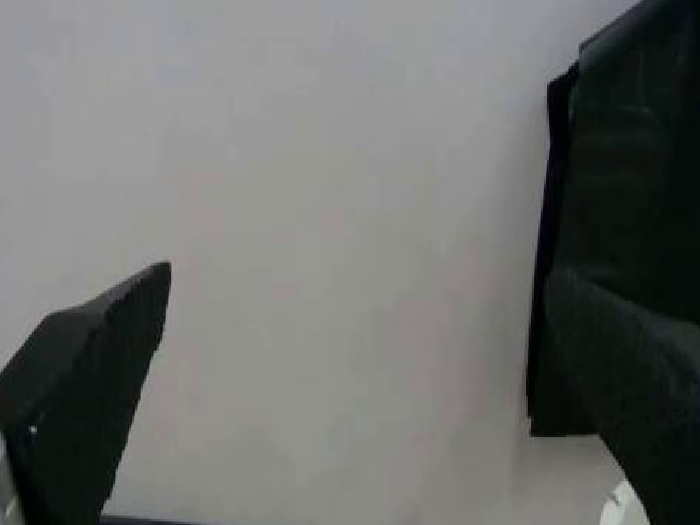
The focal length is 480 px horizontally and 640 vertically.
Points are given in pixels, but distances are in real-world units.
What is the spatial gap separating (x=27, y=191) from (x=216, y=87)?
0.224 m

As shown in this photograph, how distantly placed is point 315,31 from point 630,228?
0.323 m

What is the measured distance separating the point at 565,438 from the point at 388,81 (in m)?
0.352

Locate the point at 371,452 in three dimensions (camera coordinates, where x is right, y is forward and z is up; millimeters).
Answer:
(24, 542, -163)

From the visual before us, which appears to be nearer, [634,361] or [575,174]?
[634,361]

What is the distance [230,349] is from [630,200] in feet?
1.341

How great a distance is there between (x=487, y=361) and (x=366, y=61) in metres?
0.267

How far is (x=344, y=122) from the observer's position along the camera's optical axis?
47.4 cm

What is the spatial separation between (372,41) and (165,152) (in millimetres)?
222

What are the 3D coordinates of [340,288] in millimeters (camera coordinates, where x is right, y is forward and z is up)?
(-10, 505, -22)

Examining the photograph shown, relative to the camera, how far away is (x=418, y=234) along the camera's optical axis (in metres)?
0.495

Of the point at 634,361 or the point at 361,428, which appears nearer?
the point at 634,361

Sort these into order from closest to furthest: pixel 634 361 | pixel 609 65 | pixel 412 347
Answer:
pixel 634 361 < pixel 609 65 < pixel 412 347

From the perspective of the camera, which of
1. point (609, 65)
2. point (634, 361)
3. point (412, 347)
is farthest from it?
point (412, 347)

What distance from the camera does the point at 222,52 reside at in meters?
0.458

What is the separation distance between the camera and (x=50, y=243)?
492 mm

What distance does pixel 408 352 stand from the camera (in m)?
0.519

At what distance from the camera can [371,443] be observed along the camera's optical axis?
0.540m

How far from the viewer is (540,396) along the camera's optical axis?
48.3 cm

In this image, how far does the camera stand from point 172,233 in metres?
0.492

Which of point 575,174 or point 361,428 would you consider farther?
point 361,428

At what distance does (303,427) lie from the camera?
536 millimetres

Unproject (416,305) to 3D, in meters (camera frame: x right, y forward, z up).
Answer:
(0.071, 0.509, -0.034)
